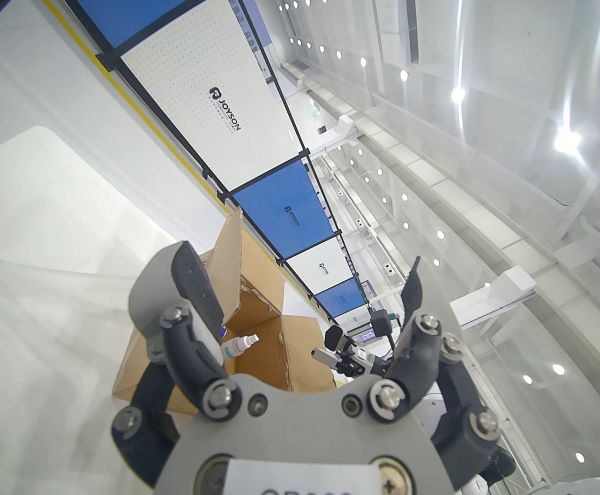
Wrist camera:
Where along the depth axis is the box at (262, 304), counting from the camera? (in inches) Estimated at 24.0 inches.
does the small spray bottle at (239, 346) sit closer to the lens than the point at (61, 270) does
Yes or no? No.
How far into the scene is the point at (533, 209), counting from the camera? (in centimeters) It's 419.4 centimeters away.
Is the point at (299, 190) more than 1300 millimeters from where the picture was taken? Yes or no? Yes.
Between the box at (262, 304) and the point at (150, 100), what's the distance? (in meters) roughly 2.278 meters
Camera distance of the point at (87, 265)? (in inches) It's 14.4 inches away.
